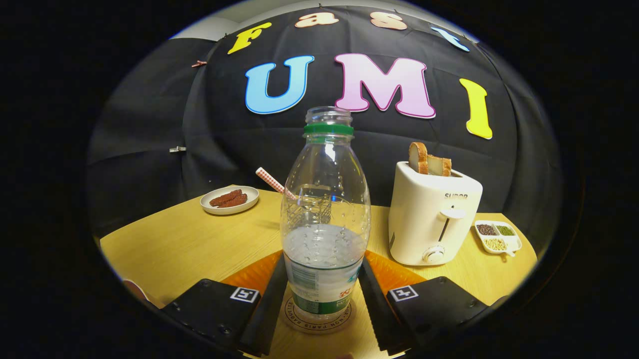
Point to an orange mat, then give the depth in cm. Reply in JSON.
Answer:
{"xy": [394, 275], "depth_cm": 8.5}

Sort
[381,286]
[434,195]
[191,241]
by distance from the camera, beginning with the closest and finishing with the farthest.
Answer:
1. [381,286]
2. [434,195]
3. [191,241]

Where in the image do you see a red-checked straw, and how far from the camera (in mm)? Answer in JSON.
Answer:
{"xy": [269, 181], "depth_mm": 249}

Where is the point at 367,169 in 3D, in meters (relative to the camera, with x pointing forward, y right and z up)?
(0.519, 0.156, 0.039)

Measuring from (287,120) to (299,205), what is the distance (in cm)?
55.6

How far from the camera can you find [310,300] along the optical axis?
0.09 meters

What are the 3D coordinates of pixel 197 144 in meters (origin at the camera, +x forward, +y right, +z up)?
(0.759, -0.727, 0.246)

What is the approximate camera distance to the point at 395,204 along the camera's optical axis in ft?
0.89

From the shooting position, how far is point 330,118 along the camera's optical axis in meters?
0.09

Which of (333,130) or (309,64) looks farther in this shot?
(309,64)

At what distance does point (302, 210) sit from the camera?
3.54 inches

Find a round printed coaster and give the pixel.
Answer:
(295,314)

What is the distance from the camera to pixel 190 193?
0.77 metres

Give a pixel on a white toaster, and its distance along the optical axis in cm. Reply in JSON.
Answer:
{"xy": [432, 214], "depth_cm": 16.2}

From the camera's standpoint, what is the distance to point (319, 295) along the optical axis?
9.0 cm

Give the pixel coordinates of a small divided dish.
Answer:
[497, 237]

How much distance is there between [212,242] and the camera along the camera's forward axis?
25.3cm

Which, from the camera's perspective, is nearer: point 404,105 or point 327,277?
point 327,277

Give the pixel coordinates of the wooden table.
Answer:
[174, 244]

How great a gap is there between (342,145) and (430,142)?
49.8 centimetres

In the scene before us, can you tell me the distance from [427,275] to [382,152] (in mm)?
425

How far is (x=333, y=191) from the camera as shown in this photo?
88mm

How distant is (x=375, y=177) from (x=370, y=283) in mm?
468
